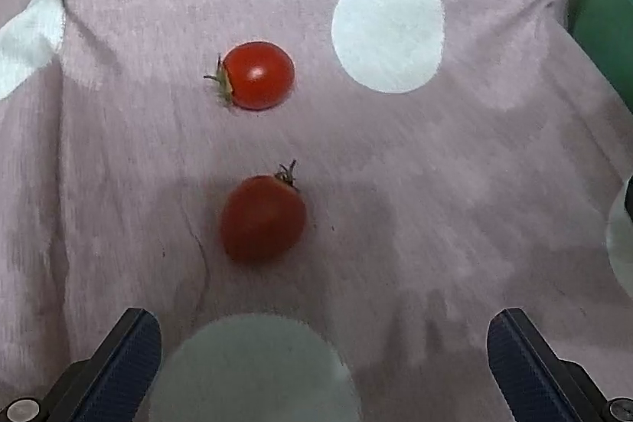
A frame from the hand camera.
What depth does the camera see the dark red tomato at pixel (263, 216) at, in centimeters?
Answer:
Around 15.3 cm.
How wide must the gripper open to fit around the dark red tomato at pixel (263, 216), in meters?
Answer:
Around 0.030 m.
